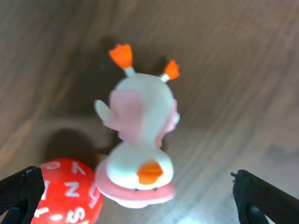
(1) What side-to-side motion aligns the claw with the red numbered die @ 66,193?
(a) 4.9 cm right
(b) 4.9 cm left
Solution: b
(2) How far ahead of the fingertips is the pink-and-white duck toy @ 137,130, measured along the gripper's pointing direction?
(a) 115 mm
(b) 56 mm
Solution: b
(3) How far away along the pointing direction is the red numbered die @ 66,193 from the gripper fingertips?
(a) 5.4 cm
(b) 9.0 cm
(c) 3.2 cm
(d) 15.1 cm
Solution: c
